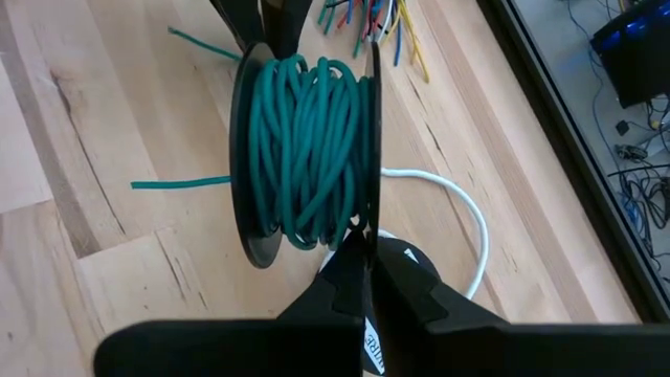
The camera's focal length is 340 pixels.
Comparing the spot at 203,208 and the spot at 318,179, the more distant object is the spot at 203,208.
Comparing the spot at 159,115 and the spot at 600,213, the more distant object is the spot at 600,213.
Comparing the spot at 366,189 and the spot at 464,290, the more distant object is the spot at 464,290.
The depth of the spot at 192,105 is 7.6 inches.
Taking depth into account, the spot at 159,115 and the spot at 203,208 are 2.3 inches apart.
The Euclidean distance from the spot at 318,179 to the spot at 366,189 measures 0.5 inches.
